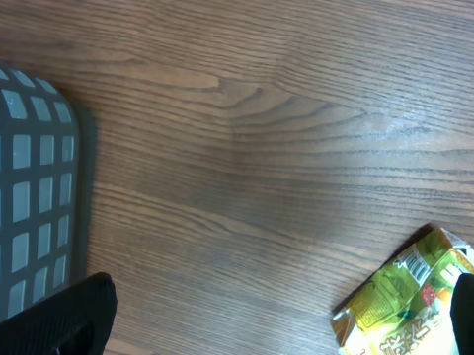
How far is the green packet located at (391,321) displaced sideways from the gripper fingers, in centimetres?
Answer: 9.2 cm right.
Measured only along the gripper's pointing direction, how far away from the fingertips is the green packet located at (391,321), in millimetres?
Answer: About 109 mm.
